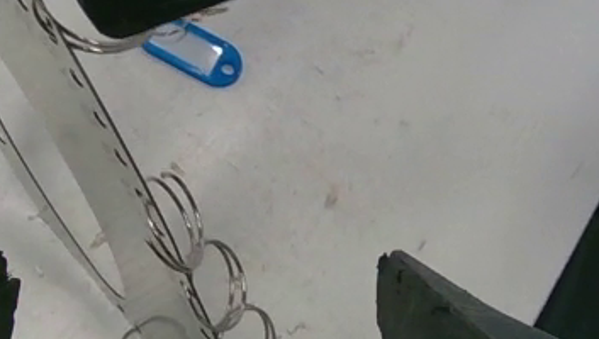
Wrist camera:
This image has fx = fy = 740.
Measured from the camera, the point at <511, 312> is 317 mm away.
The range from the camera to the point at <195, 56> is 316 mm.
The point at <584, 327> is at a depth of 326 mm.
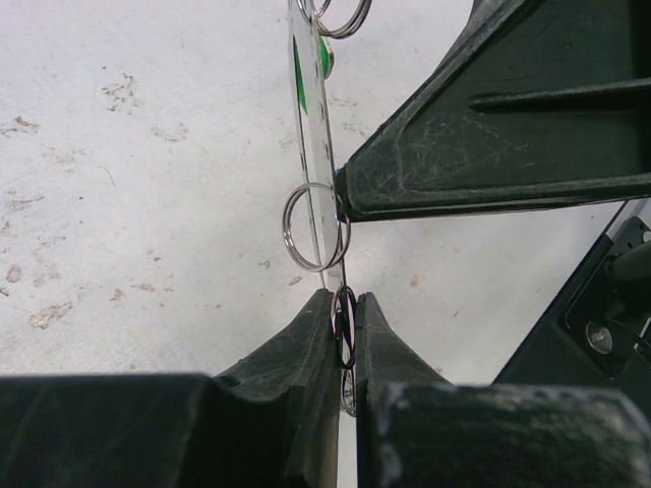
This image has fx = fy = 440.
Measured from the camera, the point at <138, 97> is 345 mm away.
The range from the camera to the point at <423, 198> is 100 mm.
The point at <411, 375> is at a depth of 77 mm.
